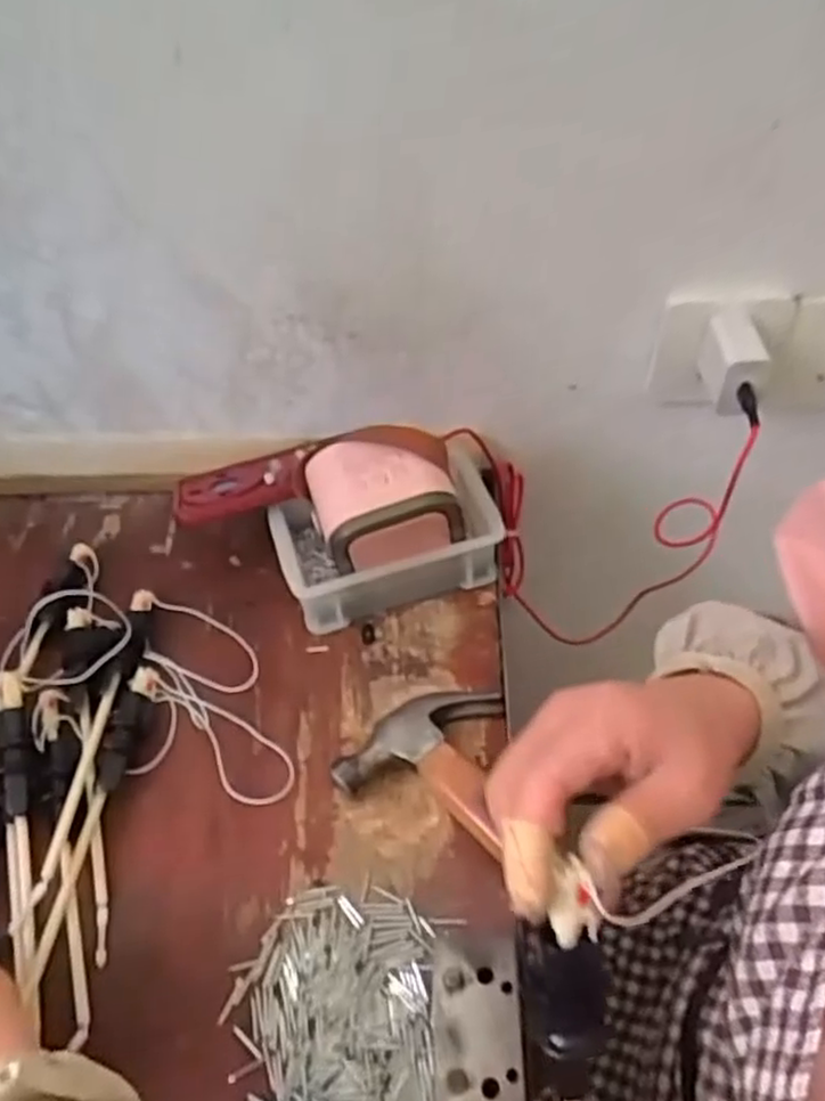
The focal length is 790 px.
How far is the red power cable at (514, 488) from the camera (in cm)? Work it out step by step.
Edge pixels: (443, 437), (754, 388)
True size ≈ 24.5 cm
Apparent size = √((754 - 443)² + (437 - 388)²) = 315 px
Depth = focal length · true size / apparent size = 790 · 24.5 / 315 = 61.4 cm
